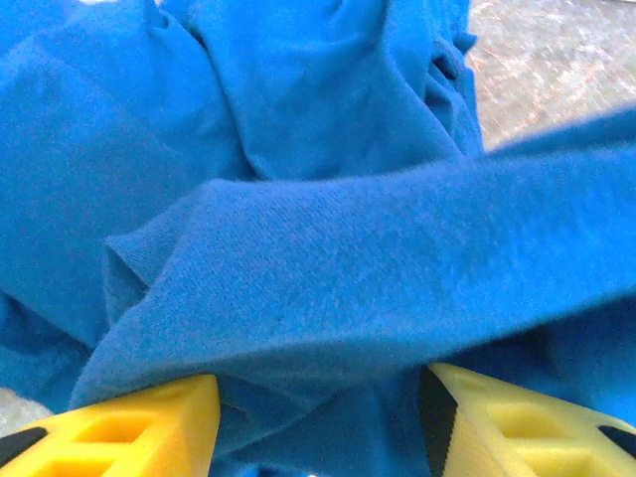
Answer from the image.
Give me the depth of the surface at (x=140, y=435). [centimetres] No need to be exact. Don't use digits.
=> Six centimetres.
How far back from the lens is the inside-out t-shirt at (x=348, y=268) in centimetres? No need to be exact. Don't use digits.
=> Seven centimetres.
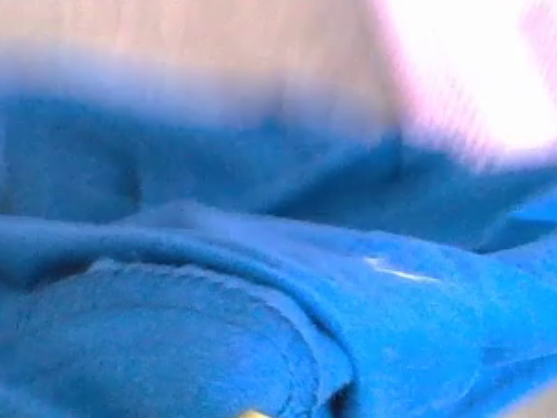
Give me the depth of the surface at (x=294, y=68). [centimetres] No need to be exact. Don't use digits.
=> Sixty-one centimetres.
How far back from the lens is the surface at (x=526, y=415) in centimetres? No need to be exact. Don't use digits.
=> Fifty-seven centimetres.
